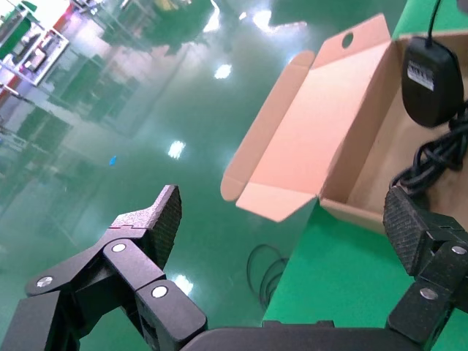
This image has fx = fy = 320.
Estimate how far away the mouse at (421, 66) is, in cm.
28.1
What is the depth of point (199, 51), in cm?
256.4
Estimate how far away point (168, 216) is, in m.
0.14
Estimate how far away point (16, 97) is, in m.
4.79
